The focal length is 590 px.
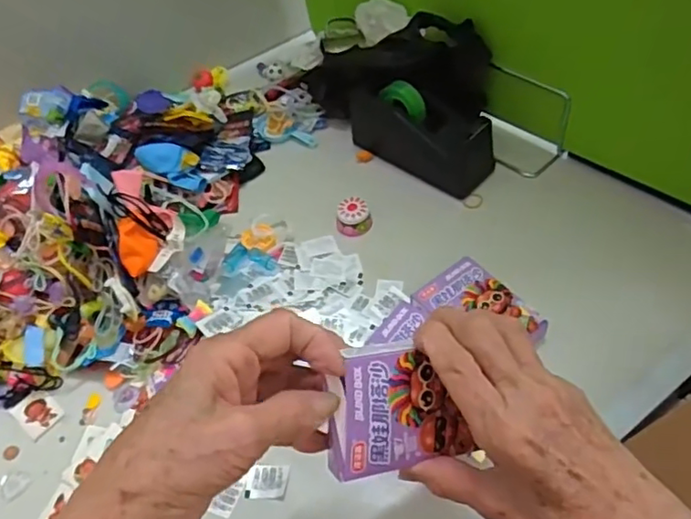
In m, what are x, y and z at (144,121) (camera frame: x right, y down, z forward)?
(-0.219, -0.150, 0.639)

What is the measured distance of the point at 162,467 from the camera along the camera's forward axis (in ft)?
0.748

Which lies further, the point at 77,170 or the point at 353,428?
the point at 77,170

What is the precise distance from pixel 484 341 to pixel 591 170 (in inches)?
14.99

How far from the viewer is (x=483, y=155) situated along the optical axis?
0.583 meters

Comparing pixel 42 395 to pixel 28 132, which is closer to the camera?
pixel 42 395

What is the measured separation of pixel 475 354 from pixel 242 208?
0.377 metres

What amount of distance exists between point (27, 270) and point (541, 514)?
44.1 centimetres

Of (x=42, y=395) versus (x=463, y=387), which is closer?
(x=463, y=387)

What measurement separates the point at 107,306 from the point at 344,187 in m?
0.261

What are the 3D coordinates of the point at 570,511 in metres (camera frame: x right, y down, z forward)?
(0.100, 0.112, 0.261)

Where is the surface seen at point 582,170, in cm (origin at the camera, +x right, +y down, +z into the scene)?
(24.4, -9.2, 60.3)

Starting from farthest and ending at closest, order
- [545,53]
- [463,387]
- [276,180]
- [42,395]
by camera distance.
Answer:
[276,180] > [545,53] > [42,395] > [463,387]

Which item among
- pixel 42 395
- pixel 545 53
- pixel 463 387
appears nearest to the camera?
pixel 463 387

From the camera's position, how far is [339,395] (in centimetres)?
29.4

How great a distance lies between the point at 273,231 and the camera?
0.575m

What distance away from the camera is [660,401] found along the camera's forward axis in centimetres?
44.3

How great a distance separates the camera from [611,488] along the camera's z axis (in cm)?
26.3

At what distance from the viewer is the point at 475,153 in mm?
577

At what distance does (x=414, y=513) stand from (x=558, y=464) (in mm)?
172

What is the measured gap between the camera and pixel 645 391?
460 millimetres

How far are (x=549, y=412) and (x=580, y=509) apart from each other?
0.139 feet

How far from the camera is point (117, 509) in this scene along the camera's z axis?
8.78 inches
